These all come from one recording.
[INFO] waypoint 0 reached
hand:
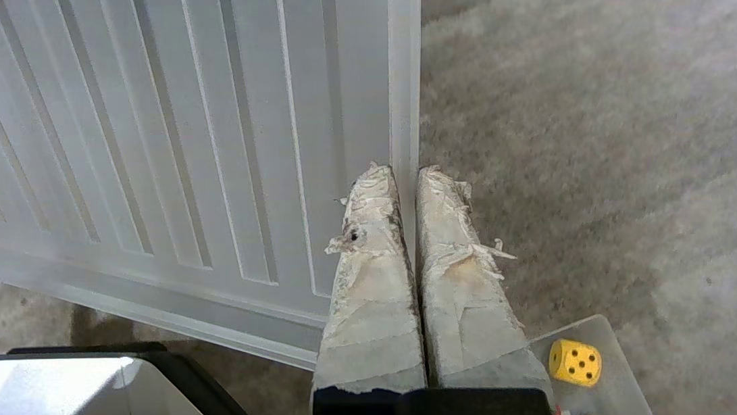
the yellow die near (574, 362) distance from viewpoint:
22 inches.
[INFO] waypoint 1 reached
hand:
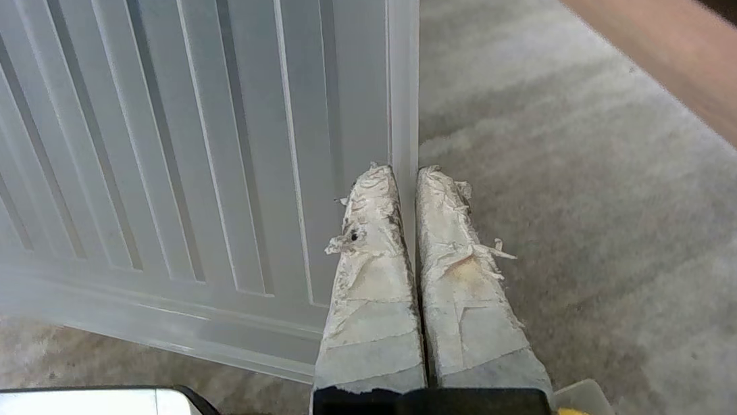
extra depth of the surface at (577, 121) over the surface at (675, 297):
9 inches.
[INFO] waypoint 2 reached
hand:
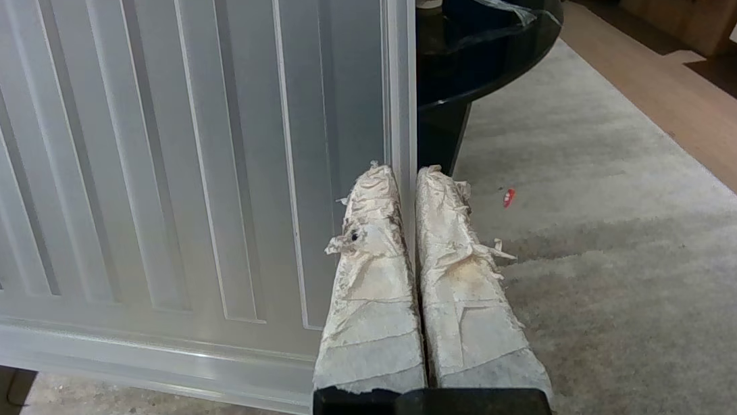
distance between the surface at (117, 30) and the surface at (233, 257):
4 inches.
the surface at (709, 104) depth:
51 inches.
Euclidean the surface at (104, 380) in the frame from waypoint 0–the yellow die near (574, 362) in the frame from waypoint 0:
21 inches.
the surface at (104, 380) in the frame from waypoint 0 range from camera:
15 inches.
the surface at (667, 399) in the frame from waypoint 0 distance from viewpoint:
23 inches.
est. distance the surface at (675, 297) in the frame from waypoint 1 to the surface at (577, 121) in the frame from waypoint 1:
16 inches.
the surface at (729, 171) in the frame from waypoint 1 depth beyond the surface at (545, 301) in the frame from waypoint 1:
5 inches.
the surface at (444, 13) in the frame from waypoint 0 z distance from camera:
30 inches.
